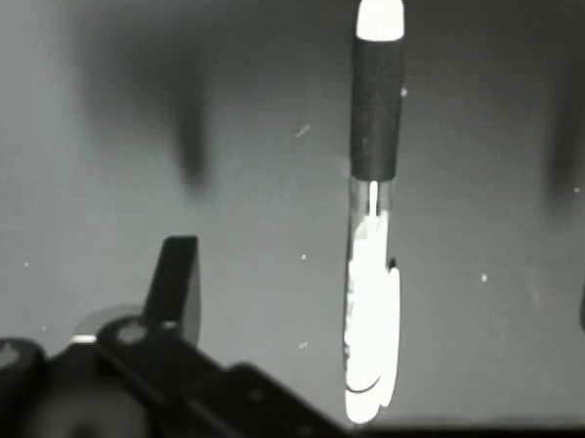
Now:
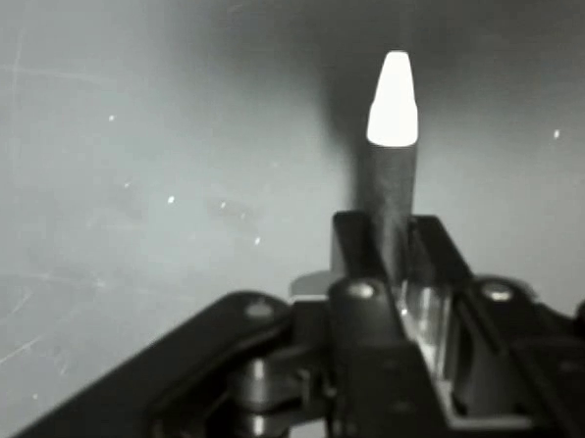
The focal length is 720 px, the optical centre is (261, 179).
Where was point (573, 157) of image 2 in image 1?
[501, 298]
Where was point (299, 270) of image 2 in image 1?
hidden
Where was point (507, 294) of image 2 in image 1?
on the gripper
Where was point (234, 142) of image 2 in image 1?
hidden
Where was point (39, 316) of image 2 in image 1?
out of view
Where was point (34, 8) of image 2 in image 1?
out of view
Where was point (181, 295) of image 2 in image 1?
hidden
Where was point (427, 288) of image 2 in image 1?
on the gripper
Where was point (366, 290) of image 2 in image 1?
on the gripper
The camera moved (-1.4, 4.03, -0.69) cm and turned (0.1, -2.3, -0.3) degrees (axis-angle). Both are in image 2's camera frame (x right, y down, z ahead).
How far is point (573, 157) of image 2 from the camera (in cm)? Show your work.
Match in image 1: (501, 298)
Lens distortion: small
Corrected for the turn = (501, 298) rotated by (-0.1, 2.3, 0.3) degrees = (533, 302)
Disparity in y = 302 − 157 = 145 px
Pixels from centre = 302 − 179 = 123 px
Depth = (focal length × move down − pixels from centre × move ahead) ÷ disparity = (720 × 4.03 − 123 × (-0.69)) ÷ 145 = (2901.6 − (-84.87)) ÷ 145 = 2986.47 ÷ 145 = 20.6 cm
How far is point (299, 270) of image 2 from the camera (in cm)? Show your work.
Match in image 1: hidden, so can't triangulate
Depth ≈ 22.5 cm
